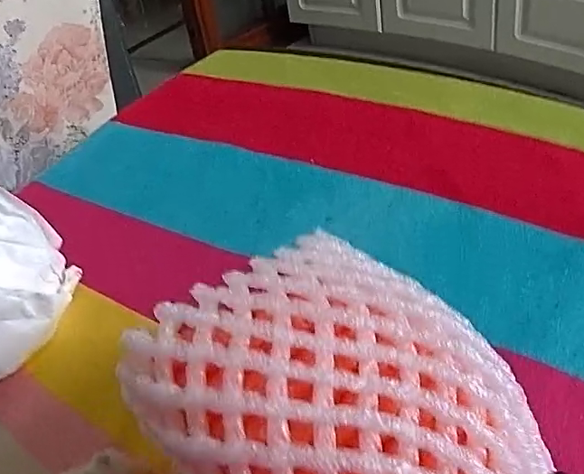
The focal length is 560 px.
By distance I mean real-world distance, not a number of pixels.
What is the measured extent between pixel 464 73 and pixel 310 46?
1.981ft

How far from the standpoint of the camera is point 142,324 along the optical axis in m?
0.210

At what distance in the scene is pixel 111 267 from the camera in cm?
24.1

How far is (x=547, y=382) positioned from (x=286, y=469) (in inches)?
4.10

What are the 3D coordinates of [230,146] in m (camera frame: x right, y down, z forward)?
(-0.033, -0.049, 0.298)

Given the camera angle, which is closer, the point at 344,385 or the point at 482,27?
the point at 344,385

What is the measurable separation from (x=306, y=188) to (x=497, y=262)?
0.311 ft

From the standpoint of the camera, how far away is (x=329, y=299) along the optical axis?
11.6cm

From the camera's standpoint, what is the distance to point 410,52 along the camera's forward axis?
68.17 inches

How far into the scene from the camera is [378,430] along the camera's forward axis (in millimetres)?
95

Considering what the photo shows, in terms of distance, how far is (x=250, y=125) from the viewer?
31.2cm

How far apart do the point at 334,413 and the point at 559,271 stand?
0.133m

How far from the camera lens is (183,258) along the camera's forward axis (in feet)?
0.770

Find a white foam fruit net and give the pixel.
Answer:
(357, 434)

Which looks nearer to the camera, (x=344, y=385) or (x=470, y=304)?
(x=344, y=385)

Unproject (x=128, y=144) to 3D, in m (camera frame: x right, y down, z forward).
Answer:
(-0.099, -0.058, 0.326)

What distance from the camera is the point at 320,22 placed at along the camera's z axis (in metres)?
1.867

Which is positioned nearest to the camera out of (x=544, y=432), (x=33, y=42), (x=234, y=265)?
(x=544, y=432)
